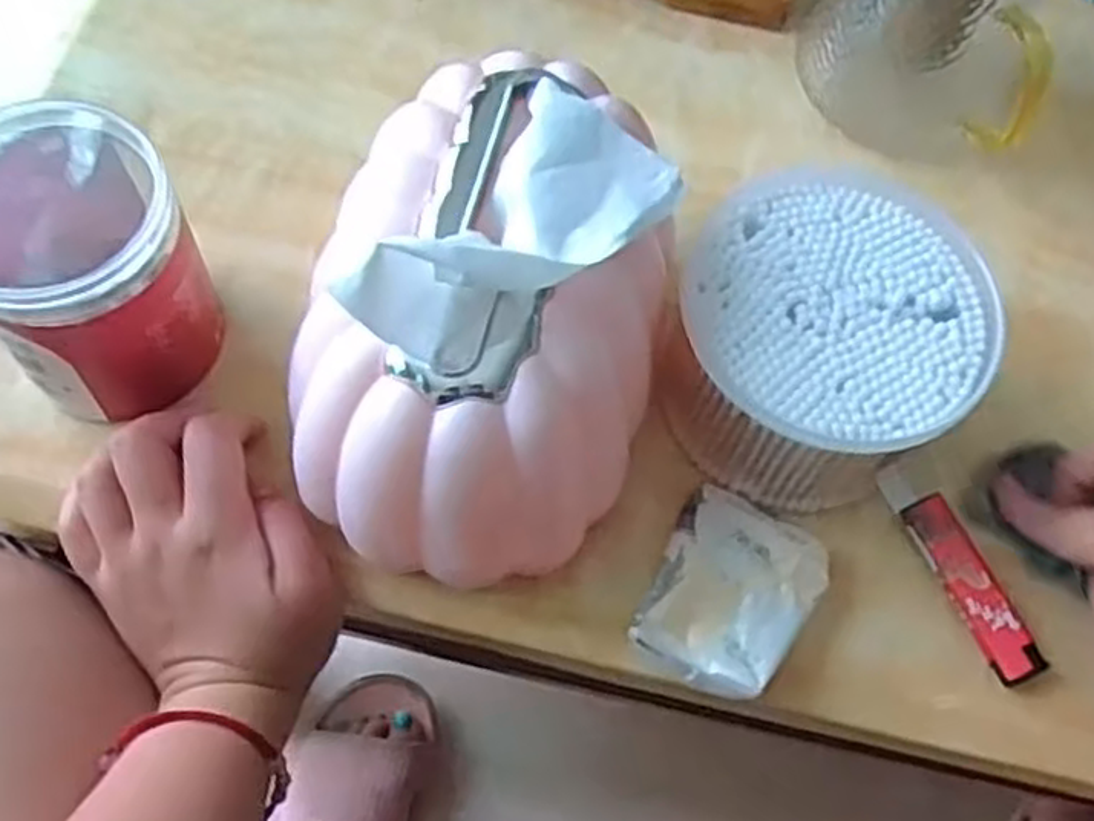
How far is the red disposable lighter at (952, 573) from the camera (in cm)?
42.3
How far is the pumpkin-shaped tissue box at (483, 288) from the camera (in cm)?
38.7
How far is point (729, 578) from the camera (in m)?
0.402
